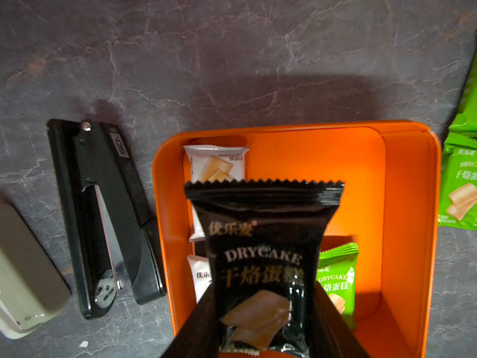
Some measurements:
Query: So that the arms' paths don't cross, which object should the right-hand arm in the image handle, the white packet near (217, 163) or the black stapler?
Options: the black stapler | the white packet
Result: the white packet
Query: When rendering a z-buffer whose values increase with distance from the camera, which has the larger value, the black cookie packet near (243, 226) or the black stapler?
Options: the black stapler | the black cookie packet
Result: the black stapler
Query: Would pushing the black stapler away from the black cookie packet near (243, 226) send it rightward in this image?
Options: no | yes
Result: no
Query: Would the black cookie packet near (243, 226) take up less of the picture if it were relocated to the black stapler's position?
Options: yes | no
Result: yes
